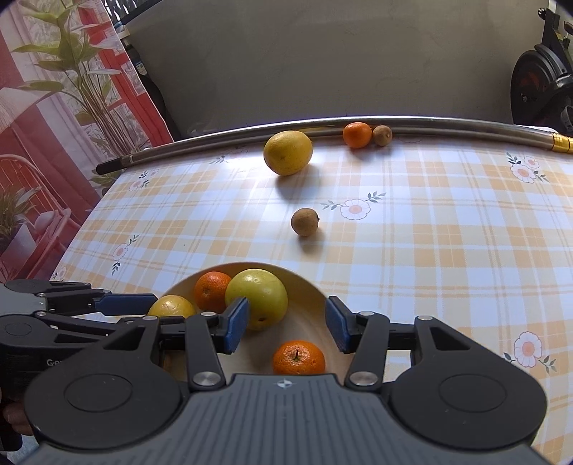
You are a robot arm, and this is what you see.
**Suppose both were swapped for identical balls at the same spots. Which ball would appear tinier, the lemon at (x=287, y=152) or the small orange fruit at (x=295, y=357)?**
the lemon

**Reading the image line by line, starting at the top like a page of text, which of the small orange fruit at (x=295, y=357) or the lemon comes later?**
the small orange fruit

**Is it correct to say that the small orange fruit at (x=295, y=357) sits nearer to the camera than the brown kiwi-like fruit at (x=305, y=218)?**
yes

